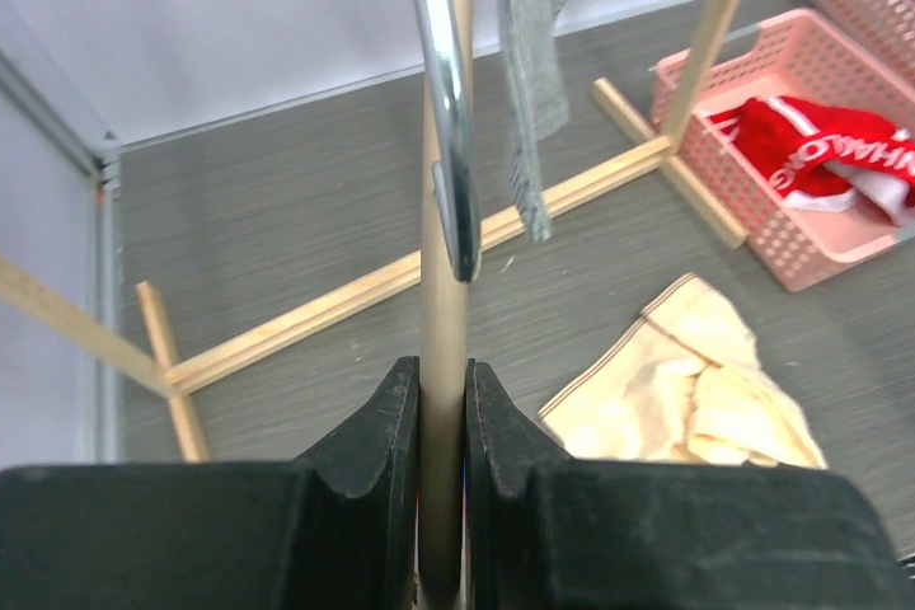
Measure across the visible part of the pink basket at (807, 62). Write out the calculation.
Physical size ≈ 22.9 cm
Edge pixels: (747, 231), (904, 82)
Size in pixels = √((904 - 747)² + (231 - 82)²) = 216 px
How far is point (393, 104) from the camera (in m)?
0.729
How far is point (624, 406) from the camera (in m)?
0.516
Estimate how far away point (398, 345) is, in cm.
56.7
